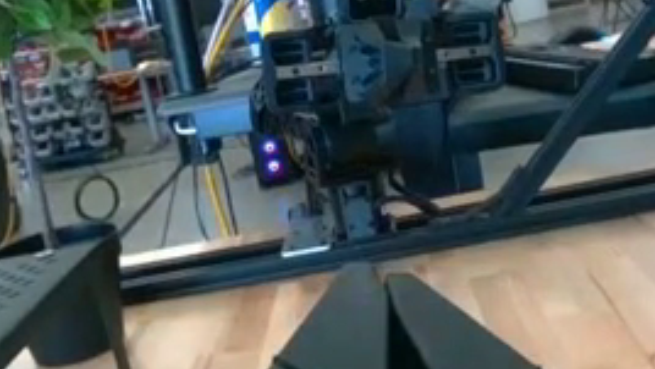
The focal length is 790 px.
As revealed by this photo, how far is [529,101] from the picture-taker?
1.135 meters

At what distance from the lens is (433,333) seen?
86mm

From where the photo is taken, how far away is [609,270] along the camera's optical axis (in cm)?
72.4

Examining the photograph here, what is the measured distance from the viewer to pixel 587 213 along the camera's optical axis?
0.848m

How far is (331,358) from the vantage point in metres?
0.078

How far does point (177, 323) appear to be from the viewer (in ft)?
2.679

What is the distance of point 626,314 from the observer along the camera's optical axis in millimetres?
645

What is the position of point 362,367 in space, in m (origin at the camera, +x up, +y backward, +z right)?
(-0.017, -0.076, 0.003)

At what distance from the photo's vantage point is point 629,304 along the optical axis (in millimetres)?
660

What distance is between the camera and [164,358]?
2.452ft
